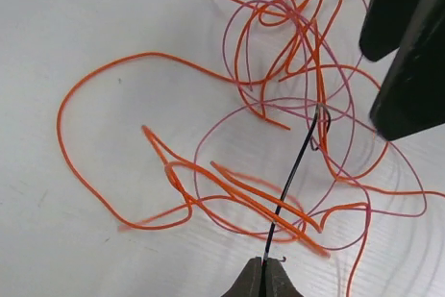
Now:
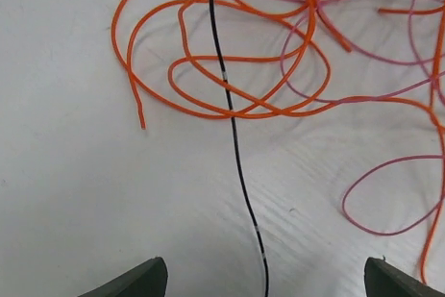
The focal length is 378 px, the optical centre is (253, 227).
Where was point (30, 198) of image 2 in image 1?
out of view
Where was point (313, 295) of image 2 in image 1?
out of view
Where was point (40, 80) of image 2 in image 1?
out of view
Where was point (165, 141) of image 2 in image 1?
out of view
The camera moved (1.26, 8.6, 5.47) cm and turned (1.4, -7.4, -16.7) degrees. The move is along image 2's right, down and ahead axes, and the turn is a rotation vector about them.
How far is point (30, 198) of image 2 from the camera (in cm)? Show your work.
Same point in image 1: out of view, so can't triangulate
Depth by eye: about 16.6 cm
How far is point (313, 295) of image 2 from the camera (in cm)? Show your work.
Same point in image 1: out of view, so can't triangulate
Depth by eye: about 16.7 cm
